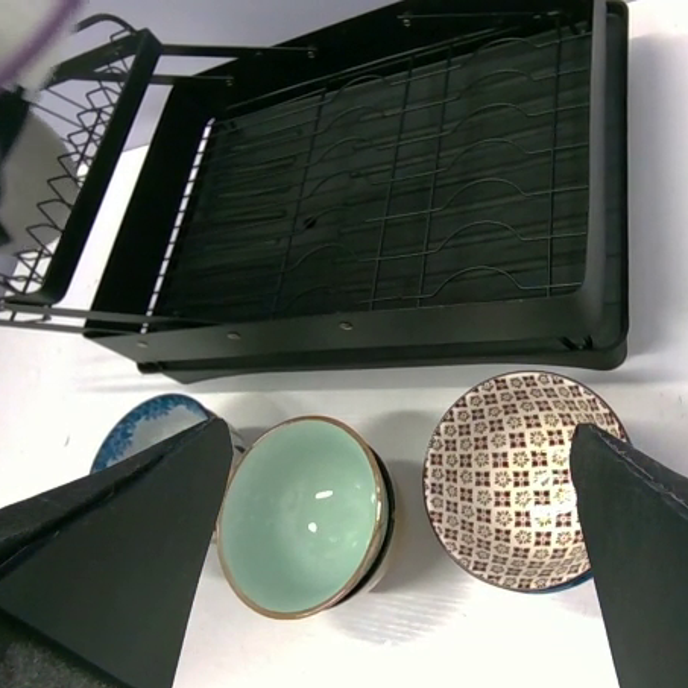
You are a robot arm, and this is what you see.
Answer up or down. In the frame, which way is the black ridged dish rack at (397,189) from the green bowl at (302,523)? up
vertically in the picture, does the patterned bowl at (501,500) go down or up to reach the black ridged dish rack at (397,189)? up
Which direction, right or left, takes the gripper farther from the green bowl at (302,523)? right
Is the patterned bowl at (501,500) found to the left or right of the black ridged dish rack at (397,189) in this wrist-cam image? right
